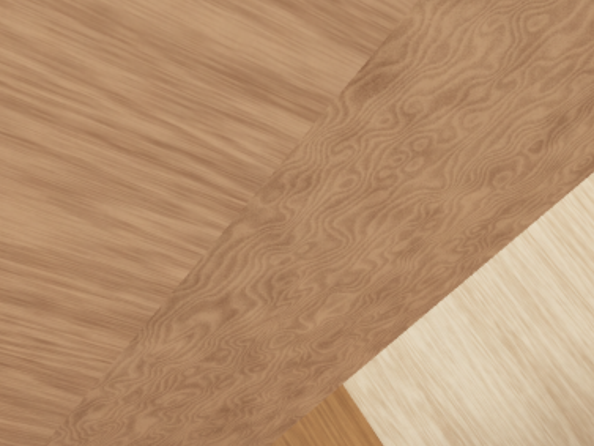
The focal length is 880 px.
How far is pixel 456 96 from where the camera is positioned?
0.374 meters

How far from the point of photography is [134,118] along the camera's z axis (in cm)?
31.5

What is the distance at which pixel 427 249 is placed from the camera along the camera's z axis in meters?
0.490

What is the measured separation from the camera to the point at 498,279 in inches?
37.10

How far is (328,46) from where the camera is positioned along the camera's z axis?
307mm

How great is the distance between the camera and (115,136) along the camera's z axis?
31.9 centimetres

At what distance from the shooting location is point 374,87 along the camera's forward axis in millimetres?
342
